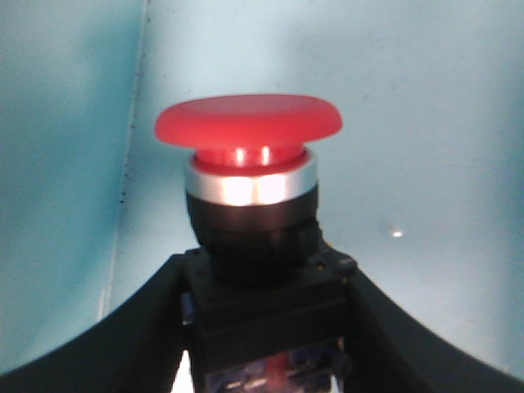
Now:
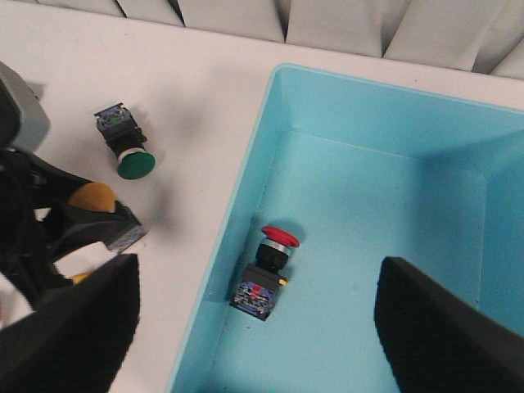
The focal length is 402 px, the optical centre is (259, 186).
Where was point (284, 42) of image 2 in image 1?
out of view
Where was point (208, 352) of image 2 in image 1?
out of view
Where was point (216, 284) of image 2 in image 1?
out of view
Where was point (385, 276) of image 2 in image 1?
on the gripper
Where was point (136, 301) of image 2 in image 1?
on the gripper
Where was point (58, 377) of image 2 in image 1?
on the gripper
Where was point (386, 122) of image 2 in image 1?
out of view
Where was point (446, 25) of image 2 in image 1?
out of view
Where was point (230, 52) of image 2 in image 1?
out of view
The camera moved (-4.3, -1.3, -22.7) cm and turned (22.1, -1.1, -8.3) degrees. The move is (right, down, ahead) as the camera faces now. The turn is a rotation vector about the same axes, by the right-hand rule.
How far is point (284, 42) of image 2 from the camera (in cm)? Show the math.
In image 1: out of view, so can't triangulate
Estimated depth ~ 49.4 cm
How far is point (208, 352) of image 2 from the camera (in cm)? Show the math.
In image 1: out of view, so can't triangulate
Estimated depth ~ 33.7 cm
